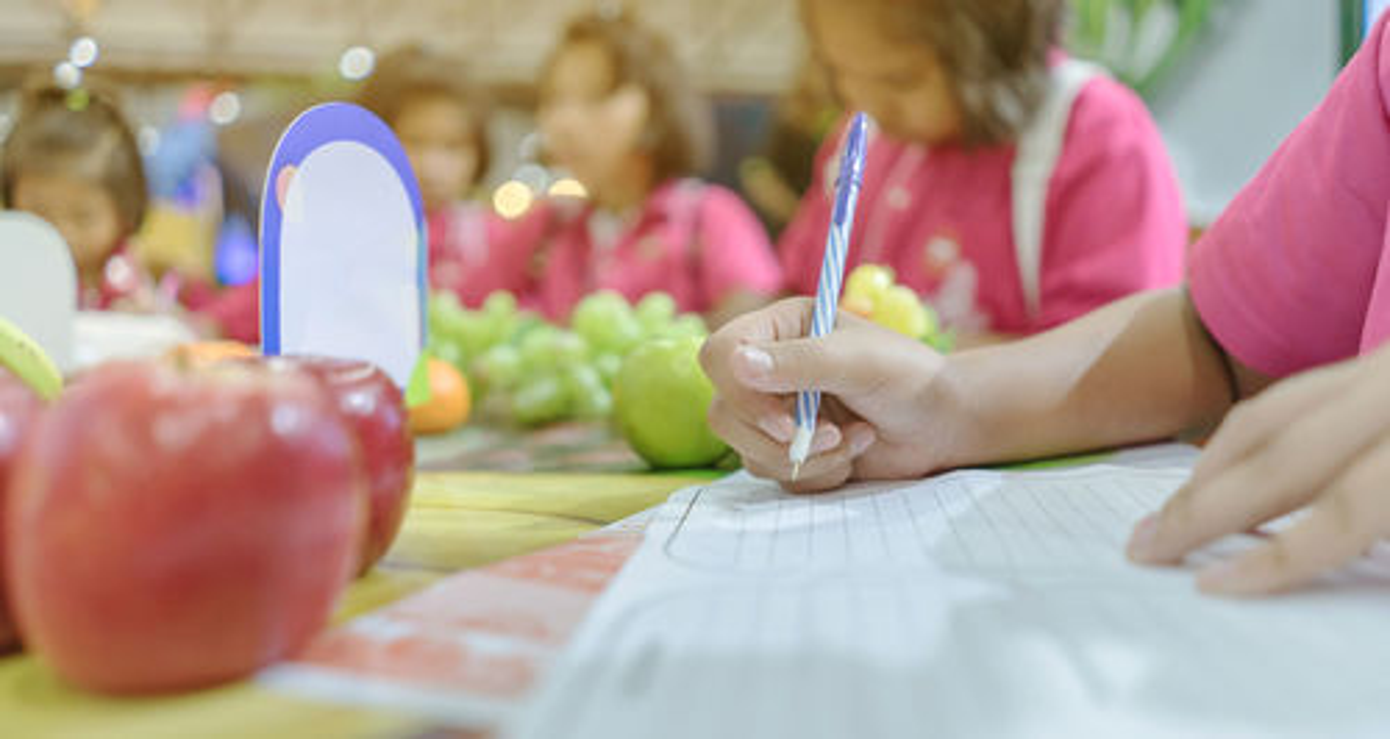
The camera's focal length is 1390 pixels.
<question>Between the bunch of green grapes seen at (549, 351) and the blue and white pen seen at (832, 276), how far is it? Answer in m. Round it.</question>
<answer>My estimate is 0.39 m.</answer>
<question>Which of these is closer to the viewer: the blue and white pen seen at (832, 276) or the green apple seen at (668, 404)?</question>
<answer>That would be the blue and white pen.</answer>
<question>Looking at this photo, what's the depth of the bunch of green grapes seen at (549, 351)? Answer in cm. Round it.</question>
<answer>I'd say 92 cm.</answer>
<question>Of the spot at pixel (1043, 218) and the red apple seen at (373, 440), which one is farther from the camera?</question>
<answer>The spot at pixel (1043, 218) is further.</answer>
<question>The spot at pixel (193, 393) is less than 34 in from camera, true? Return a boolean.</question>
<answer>true</answer>
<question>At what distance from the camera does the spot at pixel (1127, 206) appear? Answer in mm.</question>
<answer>Close to 976 mm.</answer>
